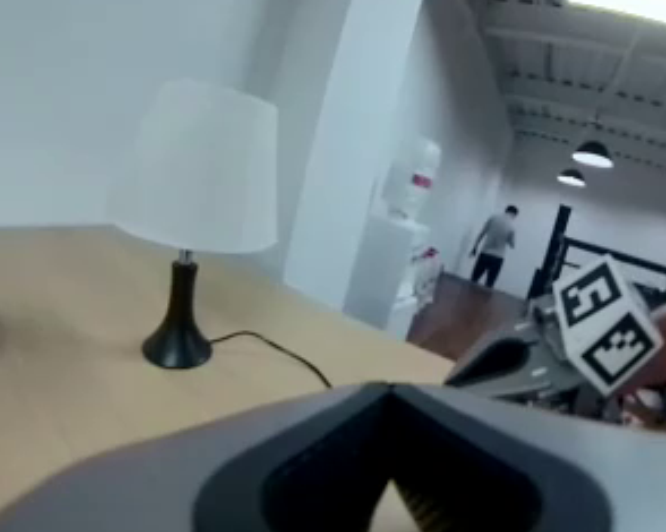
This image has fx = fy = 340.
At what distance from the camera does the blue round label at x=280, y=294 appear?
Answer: I don't see the blue round label anywhere in the frame.
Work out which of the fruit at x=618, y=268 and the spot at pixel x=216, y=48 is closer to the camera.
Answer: I can't spot any fruit.
